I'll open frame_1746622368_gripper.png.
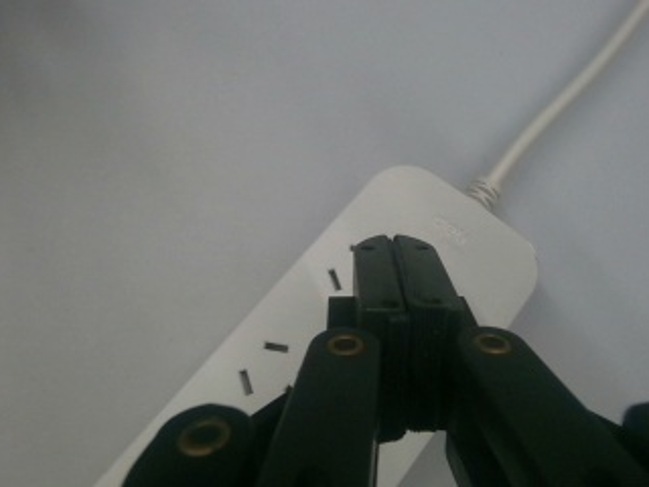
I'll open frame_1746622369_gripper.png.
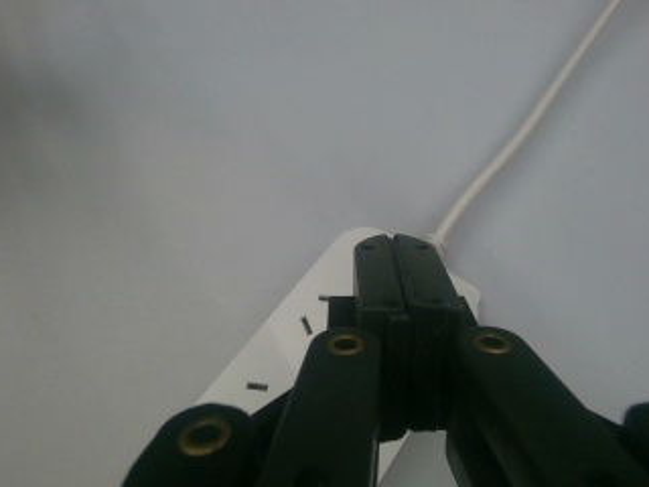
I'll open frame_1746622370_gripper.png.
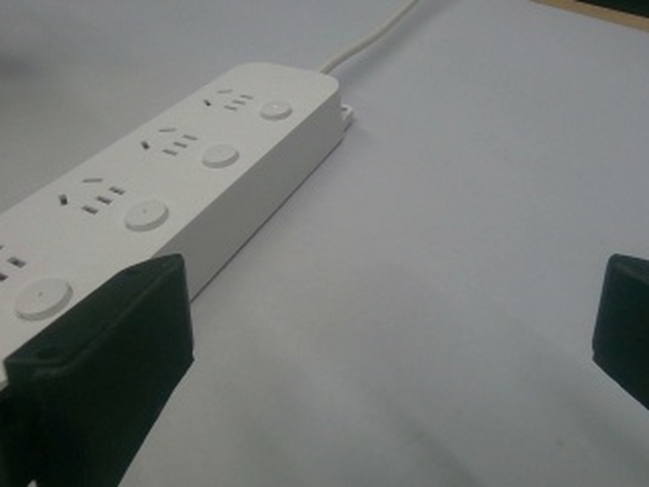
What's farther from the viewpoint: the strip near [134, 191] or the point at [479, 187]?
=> the point at [479, 187]
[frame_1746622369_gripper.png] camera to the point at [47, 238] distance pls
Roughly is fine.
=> 23 centimetres
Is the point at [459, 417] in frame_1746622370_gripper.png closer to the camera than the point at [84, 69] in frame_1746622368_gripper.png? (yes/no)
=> yes
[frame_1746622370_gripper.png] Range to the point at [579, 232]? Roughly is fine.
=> 19 centimetres
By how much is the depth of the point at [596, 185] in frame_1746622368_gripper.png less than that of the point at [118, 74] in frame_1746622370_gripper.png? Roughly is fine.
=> 14 centimetres
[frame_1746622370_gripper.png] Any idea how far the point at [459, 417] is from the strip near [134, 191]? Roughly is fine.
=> 14 centimetres
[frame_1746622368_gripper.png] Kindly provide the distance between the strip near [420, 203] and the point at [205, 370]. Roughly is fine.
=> 9 centimetres
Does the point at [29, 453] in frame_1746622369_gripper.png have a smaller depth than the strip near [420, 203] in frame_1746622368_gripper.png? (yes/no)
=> no
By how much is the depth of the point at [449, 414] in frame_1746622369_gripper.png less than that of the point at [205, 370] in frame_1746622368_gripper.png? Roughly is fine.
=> 7 centimetres
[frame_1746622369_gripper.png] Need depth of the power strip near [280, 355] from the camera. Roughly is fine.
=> 16 centimetres
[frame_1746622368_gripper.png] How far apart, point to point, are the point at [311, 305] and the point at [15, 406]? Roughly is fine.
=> 12 centimetres
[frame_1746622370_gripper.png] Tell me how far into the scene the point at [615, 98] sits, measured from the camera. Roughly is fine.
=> 27 centimetres
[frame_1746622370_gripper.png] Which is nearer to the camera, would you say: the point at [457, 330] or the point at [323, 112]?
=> the point at [457, 330]
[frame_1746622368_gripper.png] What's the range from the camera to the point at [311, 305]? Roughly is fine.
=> 14 centimetres
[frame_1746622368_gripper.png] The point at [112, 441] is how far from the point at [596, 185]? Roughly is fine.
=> 22 centimetres
